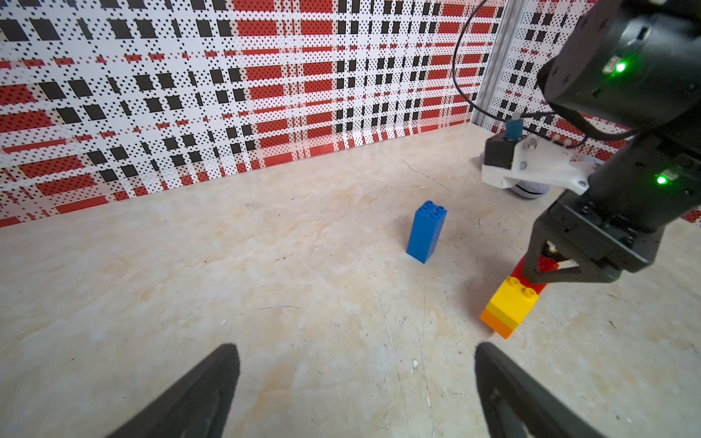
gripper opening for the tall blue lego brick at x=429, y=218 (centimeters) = 4
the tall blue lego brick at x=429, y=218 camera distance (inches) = 13
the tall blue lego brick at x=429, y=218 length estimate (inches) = 3
